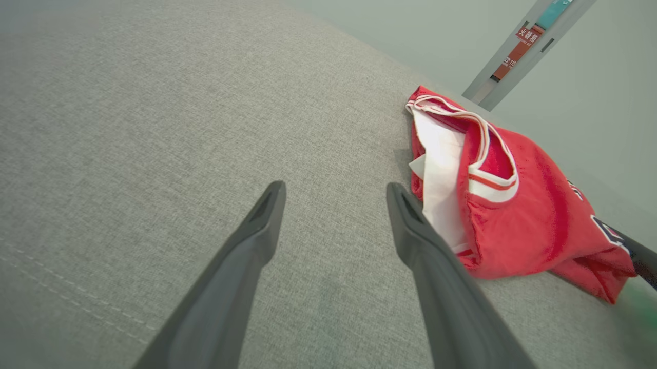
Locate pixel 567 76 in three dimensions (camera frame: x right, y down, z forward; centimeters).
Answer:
(59.3, -24.9, 59.7)

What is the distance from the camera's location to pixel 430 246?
74mm

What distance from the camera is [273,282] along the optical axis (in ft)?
0.458

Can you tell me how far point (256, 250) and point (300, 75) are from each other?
22.4 centimetres

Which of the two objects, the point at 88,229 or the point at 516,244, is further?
the point at 516,244

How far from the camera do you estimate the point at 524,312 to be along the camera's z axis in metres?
0.176

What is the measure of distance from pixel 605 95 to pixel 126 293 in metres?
0.960

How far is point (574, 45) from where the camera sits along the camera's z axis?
0.555 m

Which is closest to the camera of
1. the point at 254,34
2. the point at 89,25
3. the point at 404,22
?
the point at 89,25

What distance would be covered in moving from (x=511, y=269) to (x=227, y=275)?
0.186 metres

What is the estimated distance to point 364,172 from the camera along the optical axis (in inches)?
8.01

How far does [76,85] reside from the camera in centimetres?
16.7

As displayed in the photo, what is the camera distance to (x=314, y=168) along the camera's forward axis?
7.46 inches

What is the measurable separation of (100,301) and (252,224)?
9.7 cm

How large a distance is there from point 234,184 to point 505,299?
207 millimetres

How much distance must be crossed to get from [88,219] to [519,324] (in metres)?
0.277

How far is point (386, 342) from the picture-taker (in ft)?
0.464

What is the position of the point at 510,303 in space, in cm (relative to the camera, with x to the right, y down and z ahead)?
(13.1, 9.2, 17.7)

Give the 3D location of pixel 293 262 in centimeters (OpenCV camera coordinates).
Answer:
(-2.1, 5.1, 14.9)

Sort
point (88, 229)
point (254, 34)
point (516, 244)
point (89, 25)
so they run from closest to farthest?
point (88, 229) < point (516, 244) < point (89, 25) < point (254, 34)

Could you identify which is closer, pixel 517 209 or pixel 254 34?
pixel 517 209

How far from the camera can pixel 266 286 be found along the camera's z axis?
138mm

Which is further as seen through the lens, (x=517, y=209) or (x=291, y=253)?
(x=517, y=209)
